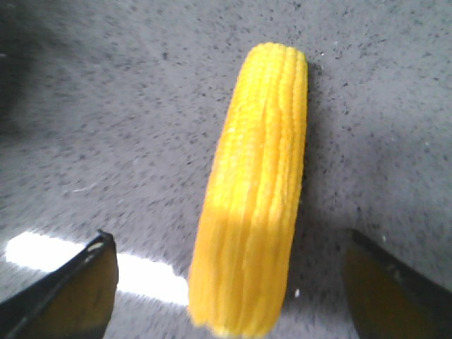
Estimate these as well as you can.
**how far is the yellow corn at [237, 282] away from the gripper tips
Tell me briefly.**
I'd put it at 0.052 metres.

